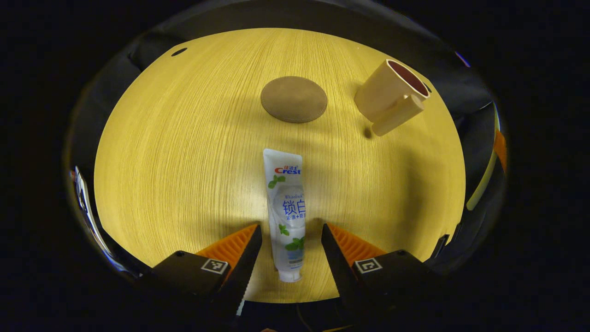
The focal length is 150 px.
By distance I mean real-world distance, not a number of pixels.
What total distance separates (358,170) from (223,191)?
0.171 m

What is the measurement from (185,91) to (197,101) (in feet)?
0.168

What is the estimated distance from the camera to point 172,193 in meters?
0.143

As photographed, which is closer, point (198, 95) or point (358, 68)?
point (198, 95)

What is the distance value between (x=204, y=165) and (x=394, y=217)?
0.283 m

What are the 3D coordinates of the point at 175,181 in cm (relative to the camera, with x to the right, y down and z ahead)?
(-15.3, 1.9, 14.6)

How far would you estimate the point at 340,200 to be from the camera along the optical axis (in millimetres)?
171

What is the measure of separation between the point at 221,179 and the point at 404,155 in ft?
0.911

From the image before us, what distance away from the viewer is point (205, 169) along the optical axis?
15.5 cm

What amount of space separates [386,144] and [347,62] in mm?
226

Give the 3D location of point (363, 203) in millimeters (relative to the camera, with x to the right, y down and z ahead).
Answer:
(93, 52, 175)

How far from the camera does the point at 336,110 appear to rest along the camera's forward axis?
19.2 cm

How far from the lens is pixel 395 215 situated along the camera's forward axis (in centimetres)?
18.1

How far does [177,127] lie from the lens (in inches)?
6.17

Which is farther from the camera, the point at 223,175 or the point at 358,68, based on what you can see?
the point at 358,68

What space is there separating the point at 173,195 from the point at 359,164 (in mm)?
253

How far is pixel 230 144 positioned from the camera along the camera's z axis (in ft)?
0.536

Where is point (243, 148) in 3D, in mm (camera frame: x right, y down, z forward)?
(-59, -27, 165)

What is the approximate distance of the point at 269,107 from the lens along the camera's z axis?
6.71 inches

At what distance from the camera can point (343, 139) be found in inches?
7.29
